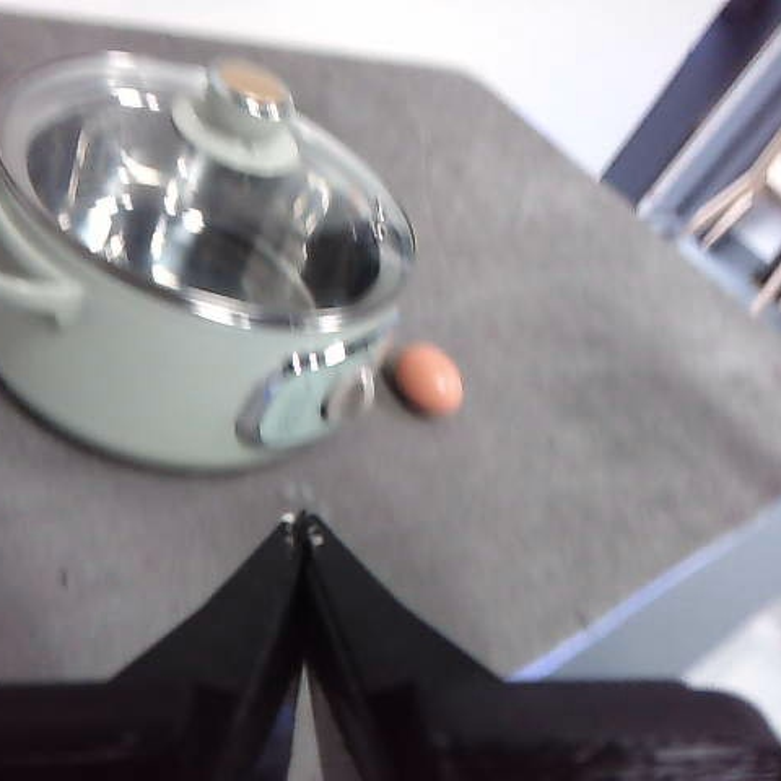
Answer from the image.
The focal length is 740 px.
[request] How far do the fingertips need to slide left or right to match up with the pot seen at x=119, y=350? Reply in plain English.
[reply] Taken left-right from the claw, the pot seen at x=119, y=350 is located 8.6 centimeters to the left.
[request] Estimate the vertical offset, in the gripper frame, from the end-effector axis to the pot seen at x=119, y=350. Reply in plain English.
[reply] The up/down offset of the pot seen at x=119, y=350 from the tool axis, in the end effector's frame, is 3.3 centimeters down.
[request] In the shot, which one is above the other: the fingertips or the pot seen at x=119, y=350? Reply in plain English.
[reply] In the shot, the pot seen at x=119, y=350 is above the fingertips.
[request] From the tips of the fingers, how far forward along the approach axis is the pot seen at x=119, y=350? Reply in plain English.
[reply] Only counting the approach direction, the pot seen at x=119, y=350 is forward of the fingertip plane by 21.9 centimeters.
